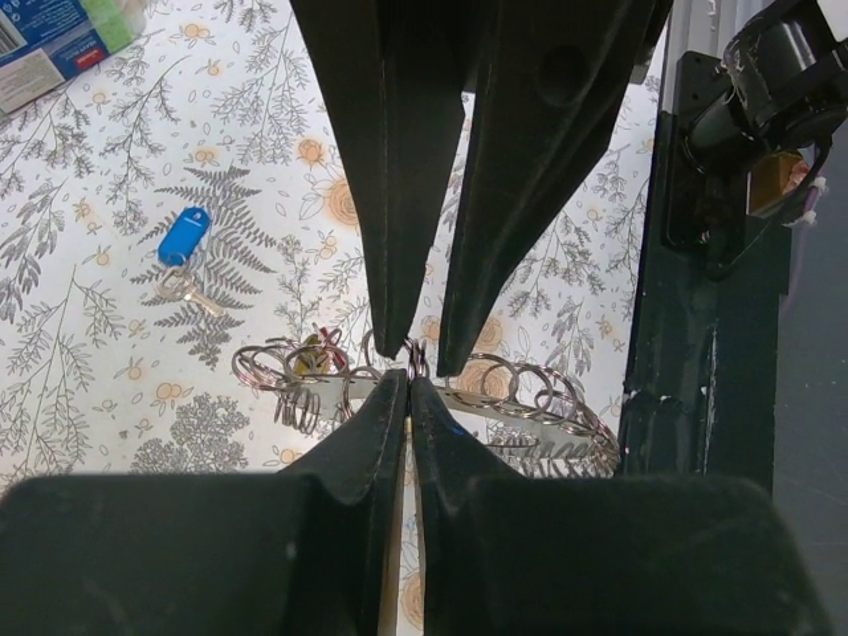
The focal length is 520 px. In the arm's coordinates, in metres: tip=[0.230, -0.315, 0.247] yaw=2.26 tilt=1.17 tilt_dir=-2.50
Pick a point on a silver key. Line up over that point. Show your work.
Silver key: at (178, 285)
Where the gripper would land: (373, 439)
Error right in the picture: about -0.145 m
Error up in the picture: about 0.105 m
Picture right, in the arm's axes = (cos(yaw), sin(yaw)) = (cos(2.26), sin(2.26)) = (-0.636, 0.772)
Picture up, in the arm's axes = (-sin(yaw), cos(yaw)) = (-0.772, -0.636)
Move = error right * picture right + error up * picture up = -0.145 * (-0.636, 0.772) + 0.105 * (-0.772, -0.636) = (0.011, -0.179) m
Goal = tip + move = (0.230, -0.315) + (0.011, -0.179) = (0.241, -0.494) m
Length of the move = sqrt(0.011^2 + (-0.179)^2) = 0.179 m
Lined up before moving (within 0.02 m)? 0.179 >= 0.02, so no
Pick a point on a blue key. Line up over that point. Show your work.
Blue key: at (178, 245)
Where the gripper would land: (373, 439)
Error right in the picture: about -0.147 m
Error up in the picture: about 0.134 m
Picture right, in the arm's axes = (cos(yaw), sin(yaw)) = (cos(2.26), sin(2.26)) = (-0.636, 0.772)
Picture up, in the arm's axes = (-sin(yaw), cos(yaw)) = (-0.772, -0.636)
Move = error right * picture right + error up * picture up = -0.147 * (-0.636, 0.772) + 0.134 * (-0.772, -0.636) = (-0.010, -0.199) m
Goal = tip + move = (0.230, -0.315) + (-0.010, -0.199) = (0.220, -0.514) m
Length of the move = sqrt((-0.010)^2 + (-0.199)^2) = 0.199 m
Lined up before moving (within 0.02 m)? 0.199 >= 0.02, so no
